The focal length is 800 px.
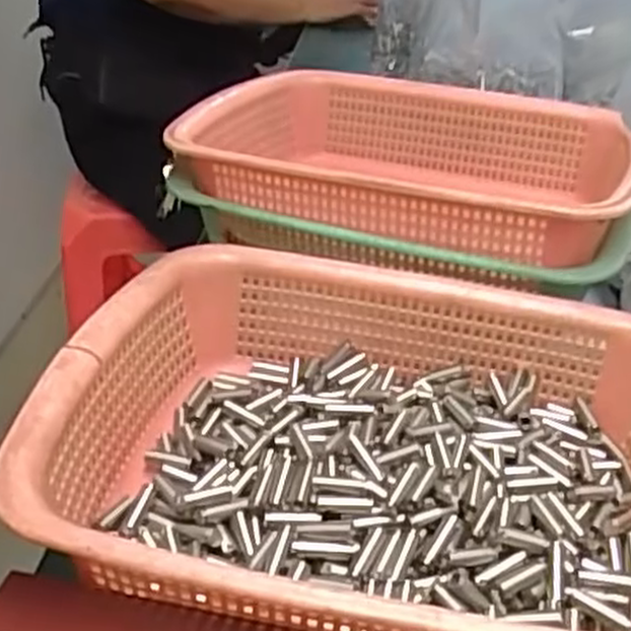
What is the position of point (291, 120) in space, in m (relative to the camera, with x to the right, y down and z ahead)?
(-0.019, -0.157, 0.640)

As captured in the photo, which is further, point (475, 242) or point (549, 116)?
point (549, 116)

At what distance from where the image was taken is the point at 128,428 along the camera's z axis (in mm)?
403

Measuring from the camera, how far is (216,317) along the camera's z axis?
46.3 cm

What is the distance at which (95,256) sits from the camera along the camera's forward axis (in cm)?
133.6

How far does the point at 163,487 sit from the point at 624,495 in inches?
8.70

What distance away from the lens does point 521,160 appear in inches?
24.14

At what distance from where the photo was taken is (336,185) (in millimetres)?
456

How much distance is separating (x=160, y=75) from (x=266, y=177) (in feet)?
2.544

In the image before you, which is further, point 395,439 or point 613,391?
point 613,391

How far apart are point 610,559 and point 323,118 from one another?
42.5cm

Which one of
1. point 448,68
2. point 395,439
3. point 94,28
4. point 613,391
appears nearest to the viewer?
point 395,439

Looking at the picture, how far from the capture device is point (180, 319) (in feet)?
1.437

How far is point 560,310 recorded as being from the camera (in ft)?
1.398

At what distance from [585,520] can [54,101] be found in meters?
1.045

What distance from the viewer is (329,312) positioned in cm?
45.4

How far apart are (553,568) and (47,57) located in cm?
113.0

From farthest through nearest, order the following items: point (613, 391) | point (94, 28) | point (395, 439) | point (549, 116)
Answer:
point (94, 28)
point (549, 116)
point (613, 391)
point (395, 439)

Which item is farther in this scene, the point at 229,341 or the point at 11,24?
the point at 11,24

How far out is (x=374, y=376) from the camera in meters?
0.441

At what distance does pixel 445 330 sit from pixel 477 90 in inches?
9.77

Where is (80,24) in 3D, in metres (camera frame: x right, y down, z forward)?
(-0.333, -0.415, 1.153)

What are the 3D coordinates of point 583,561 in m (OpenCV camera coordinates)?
(0.117, 0.107, 0.343)
